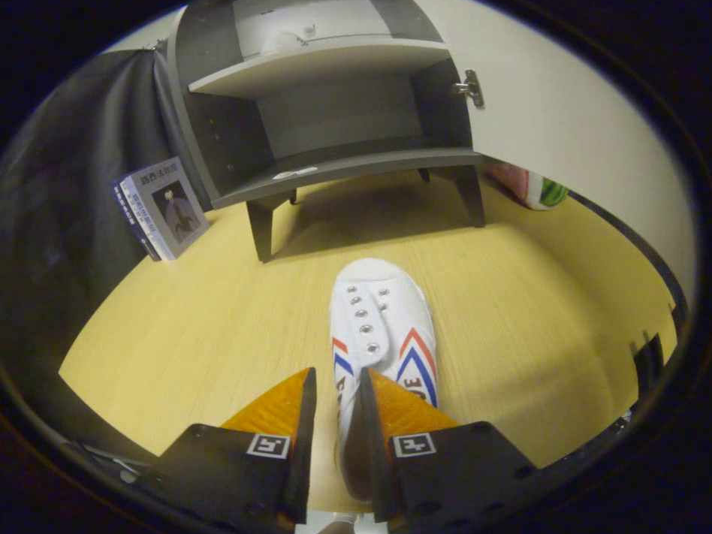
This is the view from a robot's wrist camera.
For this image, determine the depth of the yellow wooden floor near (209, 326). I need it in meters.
0.262
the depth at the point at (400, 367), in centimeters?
14.5
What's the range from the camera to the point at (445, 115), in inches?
12.1
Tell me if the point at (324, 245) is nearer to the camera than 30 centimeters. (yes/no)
no
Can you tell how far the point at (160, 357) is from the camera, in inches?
8.8
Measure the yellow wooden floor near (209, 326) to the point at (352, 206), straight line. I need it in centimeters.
34.5
